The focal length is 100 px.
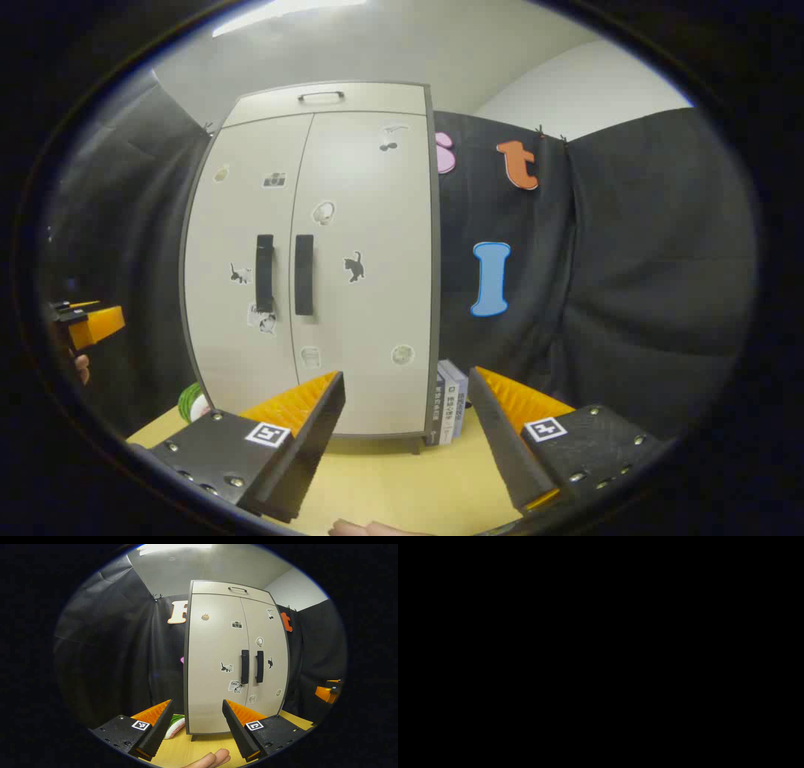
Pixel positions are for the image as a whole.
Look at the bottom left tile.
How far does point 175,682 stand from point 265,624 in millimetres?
769

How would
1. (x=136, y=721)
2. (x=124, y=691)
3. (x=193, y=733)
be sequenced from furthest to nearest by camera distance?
1. (x=124, y=691)
2. (x=193, y=733)
3. (x=136, y=721)

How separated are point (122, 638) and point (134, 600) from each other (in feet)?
1.117

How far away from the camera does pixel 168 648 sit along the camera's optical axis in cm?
78.0

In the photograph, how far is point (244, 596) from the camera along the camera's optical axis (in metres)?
0.391

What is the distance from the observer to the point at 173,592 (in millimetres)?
867

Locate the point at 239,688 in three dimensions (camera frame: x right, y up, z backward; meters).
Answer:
(0.168, -0.143, -0.360)

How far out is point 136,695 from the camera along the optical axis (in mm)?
577

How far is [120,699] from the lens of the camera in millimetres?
402

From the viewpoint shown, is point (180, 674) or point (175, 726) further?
point (180, 674)

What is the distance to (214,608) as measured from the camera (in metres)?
0.383

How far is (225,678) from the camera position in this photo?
361 millimetres

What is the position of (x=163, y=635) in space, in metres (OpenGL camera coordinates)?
(-0.296, 0.212, -0.784)

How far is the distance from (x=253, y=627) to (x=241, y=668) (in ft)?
0.702

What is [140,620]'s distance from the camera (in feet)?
2.046

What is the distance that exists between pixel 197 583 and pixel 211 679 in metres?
0.563

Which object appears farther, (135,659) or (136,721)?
(135,659)
